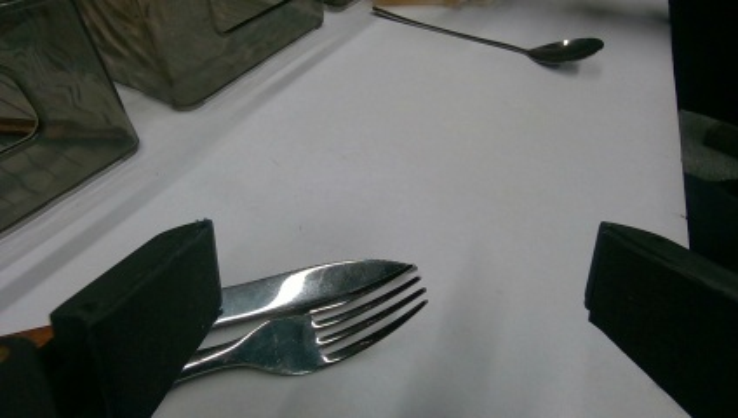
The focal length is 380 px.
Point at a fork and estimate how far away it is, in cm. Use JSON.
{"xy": [286, 347], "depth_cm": 13.3}
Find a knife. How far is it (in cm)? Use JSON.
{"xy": [286, 293], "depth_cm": 14.7}
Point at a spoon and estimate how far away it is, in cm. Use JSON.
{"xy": [570, 49], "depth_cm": 28.1}
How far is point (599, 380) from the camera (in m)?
0.14
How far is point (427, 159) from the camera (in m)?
0.21
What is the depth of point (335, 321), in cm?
14.2
